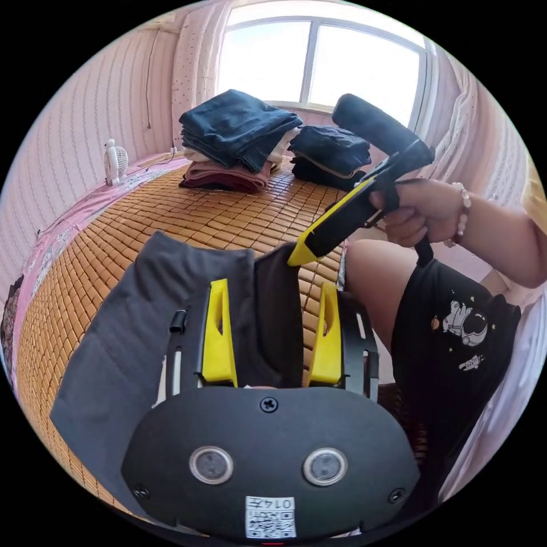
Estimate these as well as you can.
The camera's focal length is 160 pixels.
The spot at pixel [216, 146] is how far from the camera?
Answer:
12.9 in.
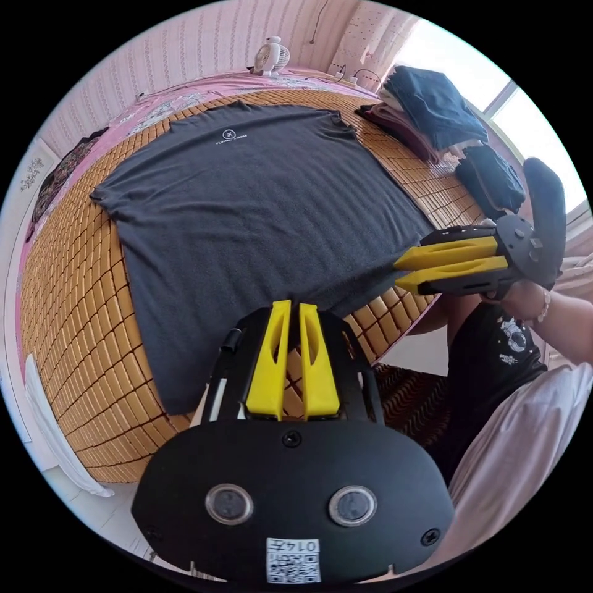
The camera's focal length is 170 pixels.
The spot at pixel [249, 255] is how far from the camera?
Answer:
8.0 in.
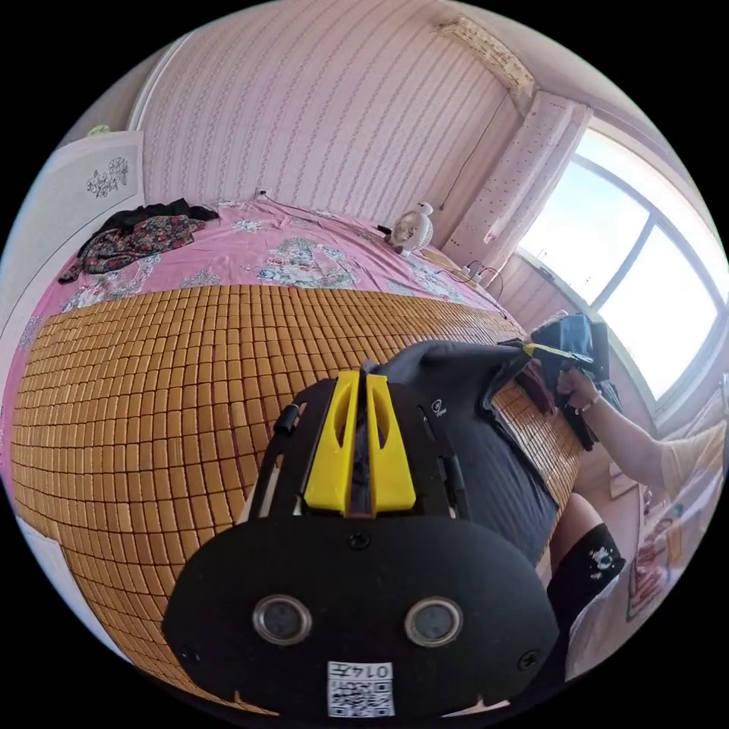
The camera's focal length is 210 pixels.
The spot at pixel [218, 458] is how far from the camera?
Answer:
9.3 in.
